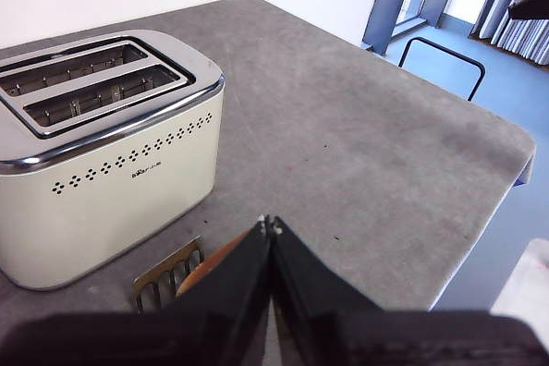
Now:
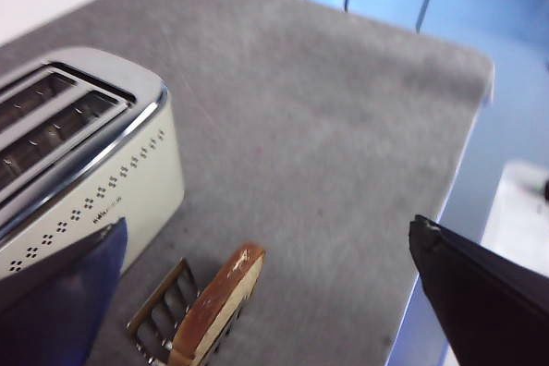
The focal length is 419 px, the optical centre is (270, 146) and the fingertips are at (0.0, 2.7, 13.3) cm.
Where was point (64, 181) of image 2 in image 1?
[118, 127]
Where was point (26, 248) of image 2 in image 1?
[71, 174]
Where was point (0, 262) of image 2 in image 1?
[46, 178]
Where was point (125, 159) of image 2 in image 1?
[173, 126]
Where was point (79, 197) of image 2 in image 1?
[127, 146]
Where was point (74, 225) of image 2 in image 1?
[116, 170]
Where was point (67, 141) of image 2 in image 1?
[128, 98]
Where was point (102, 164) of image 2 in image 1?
[153, 124]
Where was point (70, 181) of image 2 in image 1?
[124, 128]
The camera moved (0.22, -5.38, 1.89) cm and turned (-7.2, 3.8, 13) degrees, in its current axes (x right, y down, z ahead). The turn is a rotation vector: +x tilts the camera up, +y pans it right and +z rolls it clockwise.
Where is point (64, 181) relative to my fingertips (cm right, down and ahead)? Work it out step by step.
Match in image 1: (118, 127)
Lens distortion: small
With the camera's turn undone = (118, 127) rotated by (7.2, -3.8, -13) degrees = (78, 112)
Shift in y = 112 - 181 = -69 px
Pixels from centre = 112 - 146 = -34 px
Depth = (focal length · move down - pixels from centre · move ahead) / shift = (419 · (-5.38) - (-34) · 1.89) / (-69) = (-2254.22 - (-64.26)) / (-69) = -2189.96 / (-69) = 31.7 cm
Right of the camera = (x - centre x) · depth / focal length = (64 - 270) · 31.7 / 419 = -15.6 cm
Down from the camera = (y - centre y) · depth / focal length = (181 - 146) · 31.7 / 419 = 2.6 cm
Offset = (right, down, depth) - fingertips = (-15.6, 2.6, 31.7) - (0.0, 2.7, 13.3) = (-15.6, -0.1, 18.4) cm
Between the fingers? no
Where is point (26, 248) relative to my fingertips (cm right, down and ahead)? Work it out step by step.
Match in image 1: (71, 174)
Lens distortion: small
With the camera's turn undone = (71, 174) rotated by (7.2, -3.8, -13) degrees = (43, 170)
Shift in y = 170 - 248 = -78 px
Pixels from centre = 170 - 146 = 24 px
Depth = (focal length · move down - pixels from centre · move ahead) / shift = (419 · (-5.38) - 24 · 1.89) / (-78) = (-2254.22 - 45.36) / (-78) = -2299.58 / (-78) = 29.5 cm
Right of the camera = (x - centre x) · depth / focal length = (26 - 270) · 29.5 / 419 = -17.2 cm
Down from the camera = (y - centre y) · depth / focal length = (248 - 146) · 29.5 / 419 = 7.2 cm
Offset = (right, down, depth) - fingertips = (-17.2, 7.2, 29.5) - (0.0, 2.7, 13.3) = (-17.2, 4.5, 16.2) cm
Between the fingers? no
